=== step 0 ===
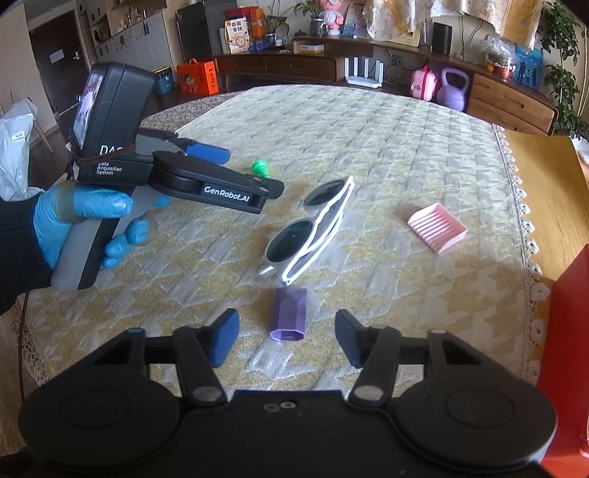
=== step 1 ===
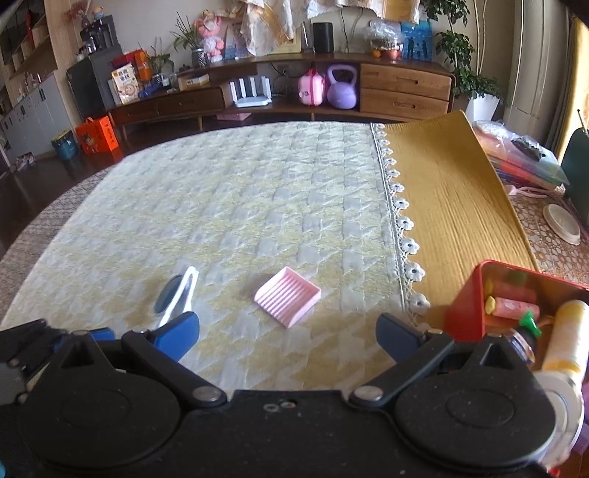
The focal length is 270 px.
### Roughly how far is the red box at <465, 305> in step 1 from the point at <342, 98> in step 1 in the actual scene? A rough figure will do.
58 inches

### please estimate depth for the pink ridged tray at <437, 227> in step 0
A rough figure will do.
9 inches

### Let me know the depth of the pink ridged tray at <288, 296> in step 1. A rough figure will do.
9 inches

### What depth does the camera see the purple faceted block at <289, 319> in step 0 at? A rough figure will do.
6 inches

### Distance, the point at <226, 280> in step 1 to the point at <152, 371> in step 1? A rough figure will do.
8 inches

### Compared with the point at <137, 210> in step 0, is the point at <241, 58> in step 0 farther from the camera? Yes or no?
yes

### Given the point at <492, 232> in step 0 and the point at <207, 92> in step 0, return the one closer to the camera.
the point at <492, 232> in step 0

